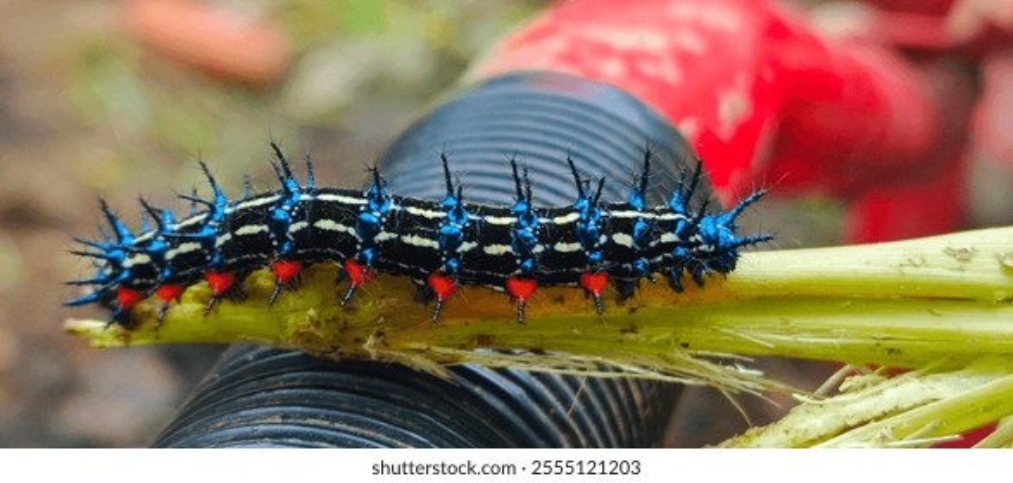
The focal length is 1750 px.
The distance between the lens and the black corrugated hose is 131 mm.
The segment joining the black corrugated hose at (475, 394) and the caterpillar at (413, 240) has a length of 14 mm.
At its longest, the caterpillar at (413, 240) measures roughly 49 mm.
